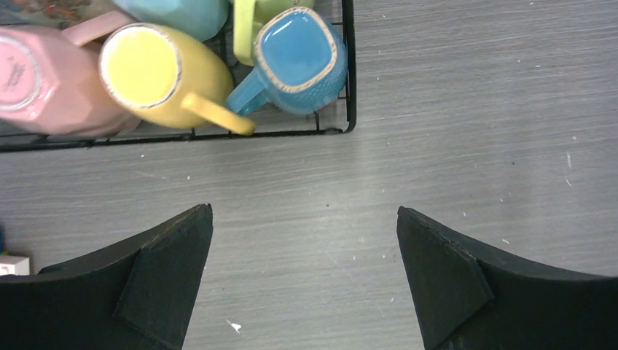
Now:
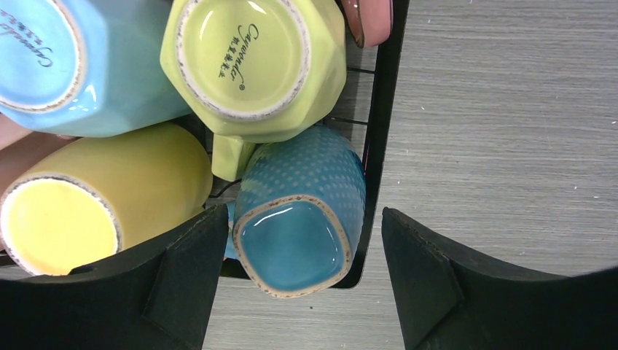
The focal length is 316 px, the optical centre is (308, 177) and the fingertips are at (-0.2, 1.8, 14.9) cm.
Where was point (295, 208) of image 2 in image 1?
[295, 19]
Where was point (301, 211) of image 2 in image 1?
[300, 23]
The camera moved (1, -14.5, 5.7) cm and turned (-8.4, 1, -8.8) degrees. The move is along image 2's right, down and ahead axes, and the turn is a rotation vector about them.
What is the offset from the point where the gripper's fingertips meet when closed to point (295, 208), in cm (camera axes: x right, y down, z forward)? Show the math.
Same point in image 1: (295, 19)
Lens distortion: small
Corrected for the turn = (295, 19) rotated by (8.4, -1, 8.8) degrees = (318, -44)
Disparity in y = -44 − 208 = -252 px
Pixels from centre = -44 − 177 = -221 px
Depth = (focal length × move down − pixels from centre × move ahead) ÷ disparity = (316 × (-14.5) − (-221) × 5.7) ÷ (-252) = (-4582 − (-1259.7)) ÷ (-252) = -3322.3 ÷ (-252) = 13.2 cm
Right of the camera = (x − centre x) × depth ÷ focal length = (295 − 308) × 13.2 ÷ 316 = -0.5 cm
Down from the camera = (y − centre y) × depth ÷ focal length = (208 − 177) × 13.2 ÷ 316 = 1.3 cm
Offset = (right, down, depth) − fingertips = (-0.5, 1.3, 13.2) − (-0.2, 1.8, 14.9) = (-0.3, -0.5, -1.7) cm
Between the fingers? maybe
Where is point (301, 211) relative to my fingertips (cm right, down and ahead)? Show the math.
Same point in image 1: (300, 23)
Lens distortion: small
Corrected for the turn = (300, 23) rotated by (8.4, -1, 8.8) degrees = (323, -39)
Disparity in y = -39 − 211 = -250 px
Pixels from centre = -39 − 177 = -216 px
Depth = (focal length × move down − pixels from centre × move ahead) ÷ disparity = (316 × (-14.5) − (-216) × 5.7) ÷ (-250) = (-4582 − (-1231.2)) ÷ (-250) = -3350.8 ÷ (-250) = 13.4 cm
Right of the camera = (x − centre x) × depth ÷ focal length = (301 − 308) × 13.4 ÷ 316 = -0.3 cm
Down from the camera = (y − centre y) × depth ÷ focal length = (211 − 177) × 13.4 ÷ 316 = 1.4 cm
Offset = (right, down, depth) − fingertips = (-0.3, 1.4, 13.4) − (-0.2, 1.8, 14.9) = (-0.1, -0.4, -1.5) cm
Between the fingers? maybe
